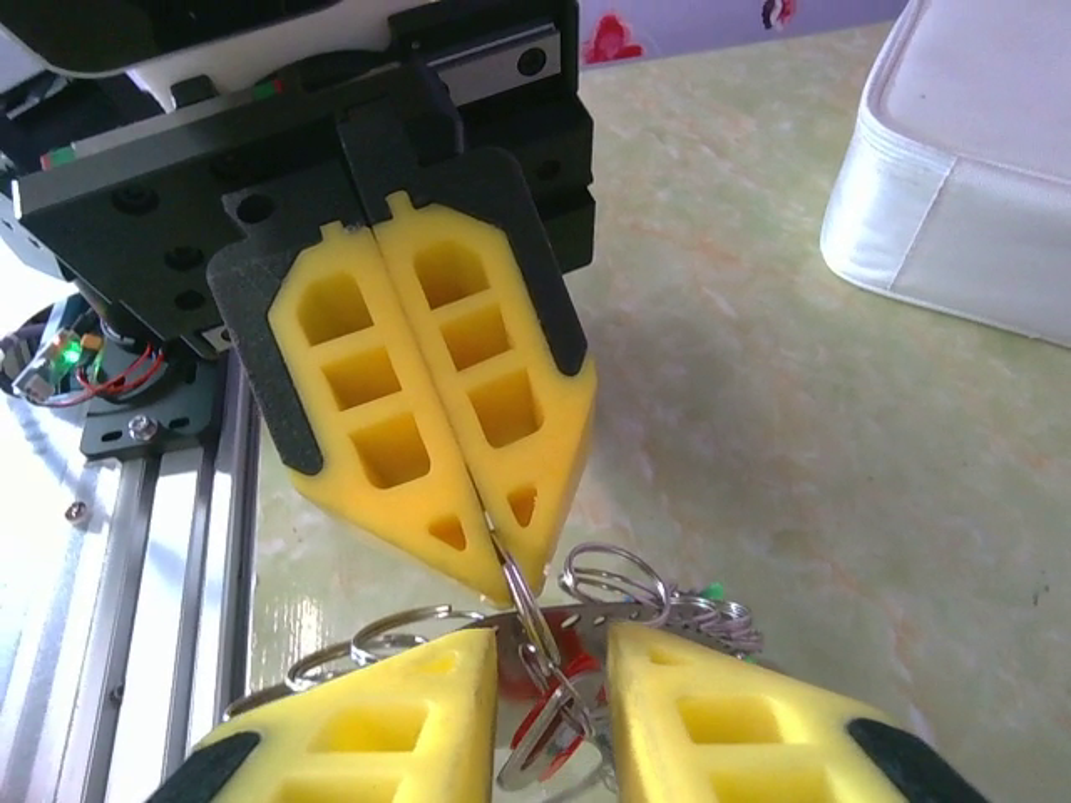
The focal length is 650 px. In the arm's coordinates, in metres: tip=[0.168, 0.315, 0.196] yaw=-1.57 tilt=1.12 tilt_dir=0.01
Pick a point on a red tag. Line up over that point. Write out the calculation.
Red tag: at (561, 736)
Where the gripper would land: (556, 696)
Error right in the image ≈ 0.000 m
Error up in the image ≈ -0.003 m
Image right, in the arm's axes = (cos(yaw), sin(yaw)) = (cos(-1.57), sin(-1.57)) = (0.001, -1.000)
Image up, in the arm's axes = (-sin(yaw), cos(yaw)) = (1.000, 0.001)
Move = error right * image right + error up * image up = 0.000 * (0.001, -1.000) + (-0.003) * (1.000, 0.001) = (-0.003, 0.000) m
New position = tip + move = (0.168, 0.315) + (-0.003, 0.000) = (0.165, 0.315) m
Distance to move = sqrt((-0.003)^2 + 0.000^2) = 0.003 m
Lined up before moving (within 0.02 m)? 0.003 < 0.02, so yes
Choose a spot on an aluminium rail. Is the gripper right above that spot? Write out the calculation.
Aluminium rail: at (151, 552)
Where the gripper would land: (556, 696)
Error right in the image ≈ -0.196 m
Error up in the image ≈ 0.113 m
Image right, in the arm's axes = (cos(yaw), sin(yaw)) = (cos(-1.57), sin(-1.57)) = (0.001, -1.000)
Image up, in the arm's axes = (-sin(yaw), cos(yaw)) = (1.000, 0.001)
Move = error right * image right + error up * image up = -0.196 * (0.001, -1.000) + 0.113 * (1.000, 0.001) = (0.113, 0.196) m
New position = tip + move = (0.168, 0.315) + (0.113, 0.196) = (0.281, 0.511) m
Distance to move = sqrt(0.113^2 + 0.196^2) = 0.226 m
Lined up (within 0.02 m)? 0.226 >= 0.02, so no
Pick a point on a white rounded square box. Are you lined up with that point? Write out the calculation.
White rounded square box: at (979, 184)
Where the gripper would land: (556, 696)
Error right in the image ≈ 0.211 m
Error up in the image ≈ 0.246 m
Image right, in the arm's axes = (cos(yaw), sin(yaw)) = (cos(-1.57), sin(-1.57)) = (0.001, -1.000)
Image up, in the arm's axes = (-sin(yaw), cos(yaw)) = (1.000, 0.001)
Move = error right * image right + error up * image up = 0.211 * (0.001, -1.000) + 0.246 * (1.000, 0.001) = (0.246, -0.211) m
New position = tip + move = (0.168, 0.315) + (0.246, -0.211) = (0.414, 0.104) m
Distance to move = sqrt(0.246^2 + (-0.211)^2) = 0.324 m
Lined up (within 0.02 m)? 0.324 >= 0.02, so no
